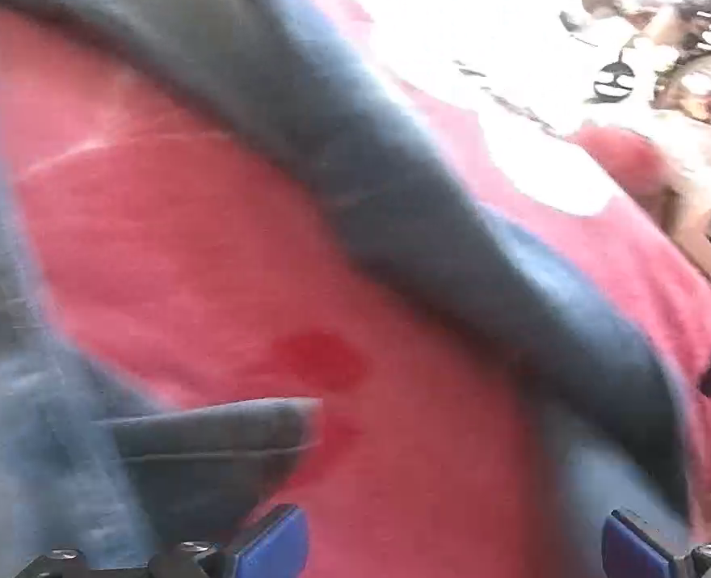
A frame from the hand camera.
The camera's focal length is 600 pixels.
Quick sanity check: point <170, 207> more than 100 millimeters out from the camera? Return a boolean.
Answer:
true
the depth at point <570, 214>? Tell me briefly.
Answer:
Looks like 317 millimeters.
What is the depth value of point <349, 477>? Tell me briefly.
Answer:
It's roughly 187 millimeters from the lens.
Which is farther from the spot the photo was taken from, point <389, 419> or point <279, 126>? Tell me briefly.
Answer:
It's point <279, 126>.
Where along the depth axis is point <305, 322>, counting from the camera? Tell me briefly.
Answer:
The depth is 217 millimeters.
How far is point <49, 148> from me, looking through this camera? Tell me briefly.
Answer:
Close to 219 millimeters.
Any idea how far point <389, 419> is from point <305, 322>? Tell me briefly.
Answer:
I get 45 millimeters.
